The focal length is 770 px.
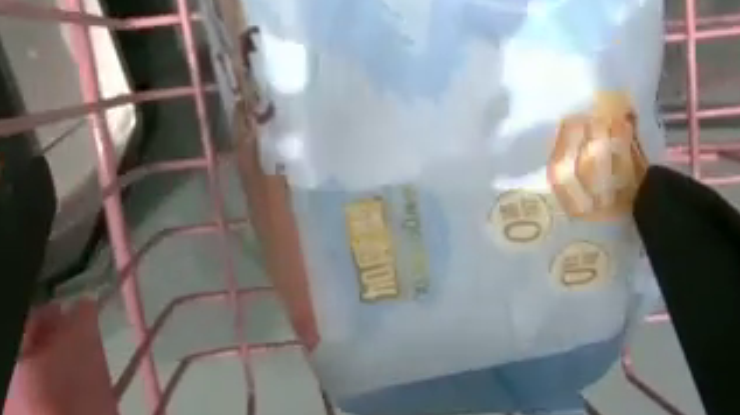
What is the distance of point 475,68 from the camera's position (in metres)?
0.12

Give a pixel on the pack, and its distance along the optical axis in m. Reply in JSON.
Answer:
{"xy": [426, 82], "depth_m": 0.122}

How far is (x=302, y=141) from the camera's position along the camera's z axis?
0.12 m

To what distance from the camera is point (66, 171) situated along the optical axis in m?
0.59

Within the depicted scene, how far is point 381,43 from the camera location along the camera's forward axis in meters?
0.12

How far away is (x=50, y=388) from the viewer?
0.12m

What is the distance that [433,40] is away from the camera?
0.12m

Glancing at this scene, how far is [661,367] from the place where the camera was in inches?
32.85

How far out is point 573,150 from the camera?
0.416 feet
